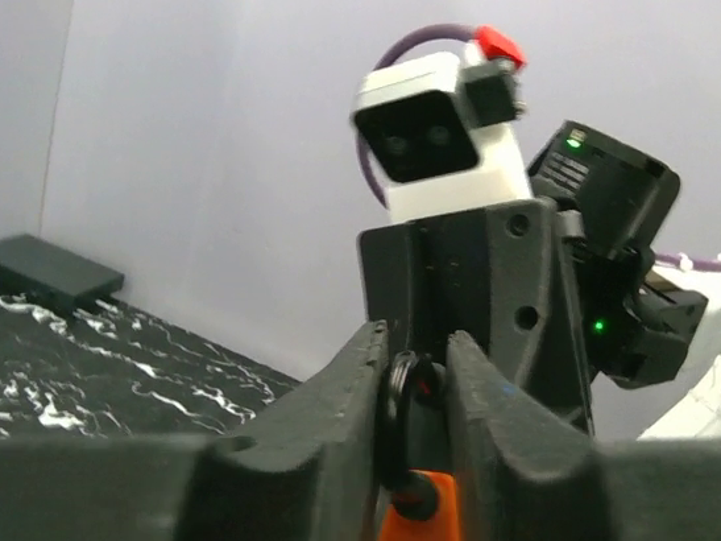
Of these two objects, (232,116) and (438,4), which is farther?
(232,116)

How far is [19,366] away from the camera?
0.644 metres

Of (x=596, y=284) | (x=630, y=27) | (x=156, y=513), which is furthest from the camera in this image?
(x=630, y=27)

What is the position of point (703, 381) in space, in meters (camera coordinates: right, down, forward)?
(0.299, 0.097, 0.465)

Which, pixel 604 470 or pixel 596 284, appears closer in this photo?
pixel 604 470

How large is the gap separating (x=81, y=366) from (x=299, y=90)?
40.8 centimetres

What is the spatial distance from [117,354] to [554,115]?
585 mm

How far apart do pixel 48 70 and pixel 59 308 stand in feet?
1.018

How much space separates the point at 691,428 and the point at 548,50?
16.40 inches

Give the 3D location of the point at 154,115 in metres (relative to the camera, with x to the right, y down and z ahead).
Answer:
(-0.268, -0.204, 0.785)

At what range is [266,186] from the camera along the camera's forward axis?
2.498 feet

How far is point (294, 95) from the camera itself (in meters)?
0.719

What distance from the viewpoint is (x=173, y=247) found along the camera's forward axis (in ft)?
2.718

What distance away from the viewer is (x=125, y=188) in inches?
32.59

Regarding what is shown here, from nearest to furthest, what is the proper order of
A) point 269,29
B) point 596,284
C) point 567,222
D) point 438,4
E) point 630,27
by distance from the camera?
1. point 567,222
2. point 596,284
3. point 630,27
4. point 438,4
5. point 269,29

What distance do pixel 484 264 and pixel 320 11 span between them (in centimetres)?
57.2

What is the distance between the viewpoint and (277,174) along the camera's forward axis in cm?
75.3

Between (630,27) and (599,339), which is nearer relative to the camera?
(599,339)

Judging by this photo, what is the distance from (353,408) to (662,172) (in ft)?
0.734

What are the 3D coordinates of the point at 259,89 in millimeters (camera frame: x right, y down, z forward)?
(-125, -227, 731)

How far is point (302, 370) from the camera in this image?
2.634 ft

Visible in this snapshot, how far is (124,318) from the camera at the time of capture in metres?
0.793

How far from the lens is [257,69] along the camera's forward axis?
2.379ft
